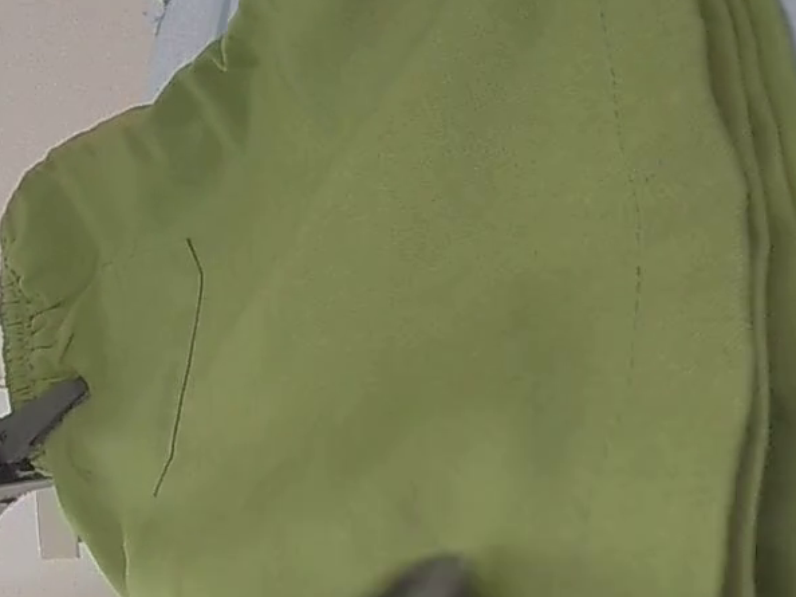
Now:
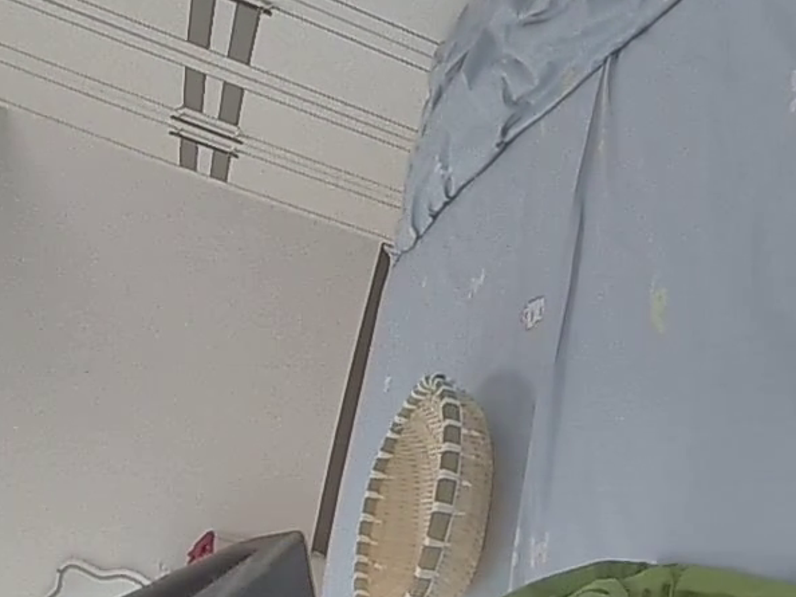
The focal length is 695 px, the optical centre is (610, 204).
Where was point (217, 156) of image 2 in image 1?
out of view
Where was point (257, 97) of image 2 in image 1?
out of view
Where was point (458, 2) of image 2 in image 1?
out of view
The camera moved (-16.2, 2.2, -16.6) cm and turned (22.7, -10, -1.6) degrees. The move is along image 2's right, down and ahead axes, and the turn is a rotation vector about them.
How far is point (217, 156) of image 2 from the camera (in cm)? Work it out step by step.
Same point in image 1: out of view, so can't triangulate
Depth ≈ 223.8 cm
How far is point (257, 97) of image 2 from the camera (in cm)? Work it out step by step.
Same point in image 1: out of view, so can't triangulate
Depth ≈ 190.9 cm
